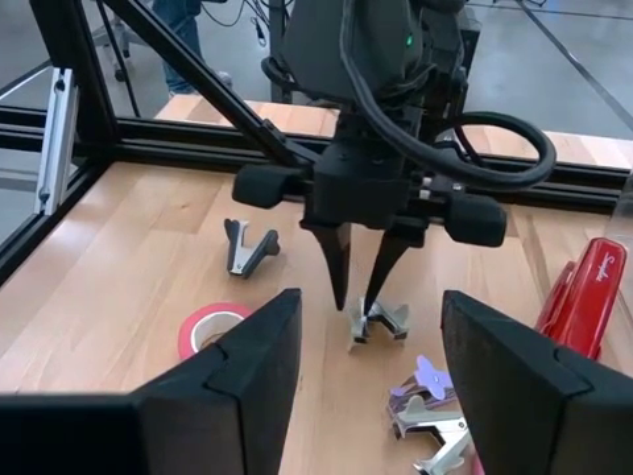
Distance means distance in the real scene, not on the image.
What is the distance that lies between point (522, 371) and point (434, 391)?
22.2 cm

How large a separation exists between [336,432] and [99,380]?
0.173 metres

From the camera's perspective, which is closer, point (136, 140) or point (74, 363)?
point (74, 363)

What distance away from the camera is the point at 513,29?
3632 mm

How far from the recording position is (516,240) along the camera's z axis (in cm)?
43.3

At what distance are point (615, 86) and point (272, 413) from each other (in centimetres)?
360.8

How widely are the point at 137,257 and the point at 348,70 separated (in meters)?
0.286

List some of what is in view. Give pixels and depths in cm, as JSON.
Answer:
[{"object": "dark staple remover", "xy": [239, 264], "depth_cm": 38.3}]

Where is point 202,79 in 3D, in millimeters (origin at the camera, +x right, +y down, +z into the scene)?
(-114, -159, 434)

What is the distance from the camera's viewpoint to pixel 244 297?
37.0 cm

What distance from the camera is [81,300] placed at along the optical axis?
364 millimetres

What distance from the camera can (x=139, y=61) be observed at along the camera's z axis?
2.621 meters

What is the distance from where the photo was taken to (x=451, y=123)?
279 mm

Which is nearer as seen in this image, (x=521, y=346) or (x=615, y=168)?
(x=521, y=346)

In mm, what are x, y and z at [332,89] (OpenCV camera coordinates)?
(8, -73, 208)

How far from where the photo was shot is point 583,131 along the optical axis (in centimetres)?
235.5

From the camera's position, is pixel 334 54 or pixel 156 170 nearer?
pixel 334 54

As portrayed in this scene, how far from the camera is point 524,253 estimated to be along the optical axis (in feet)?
1.378
